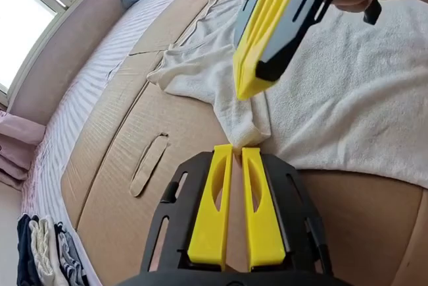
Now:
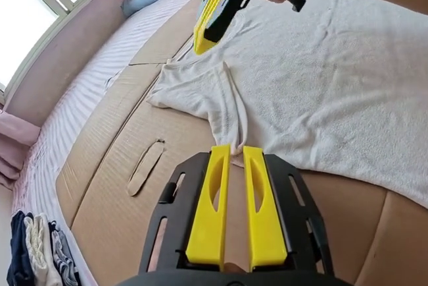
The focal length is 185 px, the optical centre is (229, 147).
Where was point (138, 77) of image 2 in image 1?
[139, 67]
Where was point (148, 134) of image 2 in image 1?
[151, 128]
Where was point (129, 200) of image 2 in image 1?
[132, 201]
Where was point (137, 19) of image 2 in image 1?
[136, 9]
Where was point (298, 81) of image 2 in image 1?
[318, 62]
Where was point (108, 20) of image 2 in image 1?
[107, 13]
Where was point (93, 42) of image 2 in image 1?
[94, 36]
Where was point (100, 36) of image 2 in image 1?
[100, 29]
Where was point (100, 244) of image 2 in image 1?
[106, 249]
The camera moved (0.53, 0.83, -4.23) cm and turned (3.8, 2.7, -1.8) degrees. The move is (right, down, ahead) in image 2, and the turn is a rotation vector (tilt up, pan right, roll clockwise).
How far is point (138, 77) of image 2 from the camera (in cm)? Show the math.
Same point in image 1: (139, 67)
Lens distortion: too large to triangulate
Depth by eye ~ 57.9 cm
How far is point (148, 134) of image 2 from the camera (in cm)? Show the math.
Same point in image 1: (151, 128)
Lens distortion: too large to triangulate
Depth by eye ~ 40.6 cm
